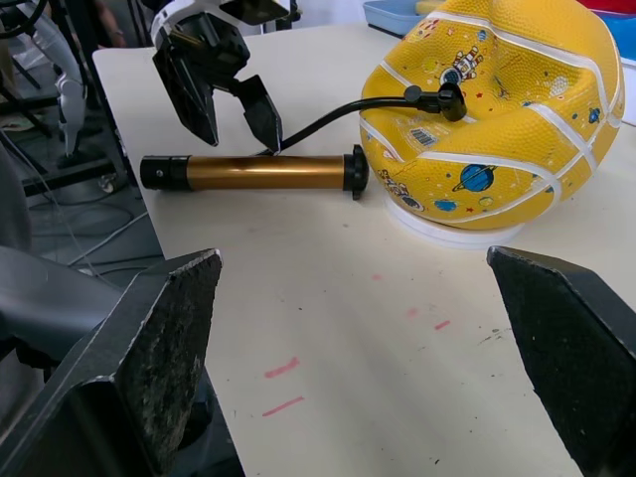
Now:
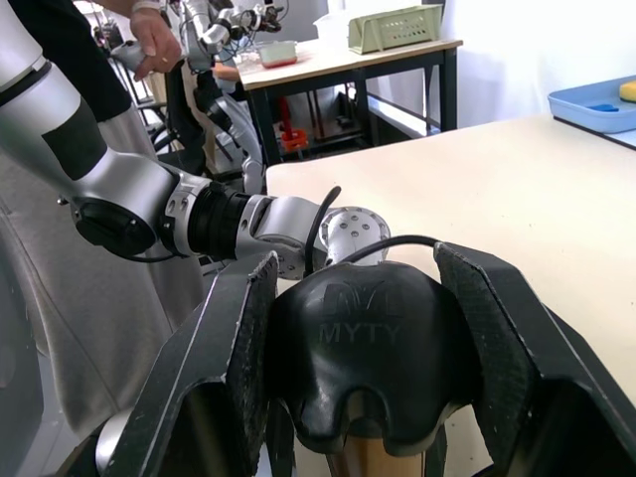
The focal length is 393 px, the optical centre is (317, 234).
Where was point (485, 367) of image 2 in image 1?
on the gripper
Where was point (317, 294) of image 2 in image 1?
moved
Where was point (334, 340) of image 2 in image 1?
moved
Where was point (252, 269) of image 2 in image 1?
on the gripper
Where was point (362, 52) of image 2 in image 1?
out of view
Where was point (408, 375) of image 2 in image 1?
out of view
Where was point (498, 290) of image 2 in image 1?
on the gripper
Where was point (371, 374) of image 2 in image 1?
moved
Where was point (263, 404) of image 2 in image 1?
on the gripper
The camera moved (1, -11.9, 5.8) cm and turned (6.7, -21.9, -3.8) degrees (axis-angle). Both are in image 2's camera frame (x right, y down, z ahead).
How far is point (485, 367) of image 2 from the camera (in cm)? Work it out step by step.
Match in image 1: it moves with the camera, so can't triangulate
Depth ≈ 6.9 cm
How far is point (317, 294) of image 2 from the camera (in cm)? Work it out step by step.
Match in image 1: it moved, so can't triangulate
Depth ≈ 7.9 cm
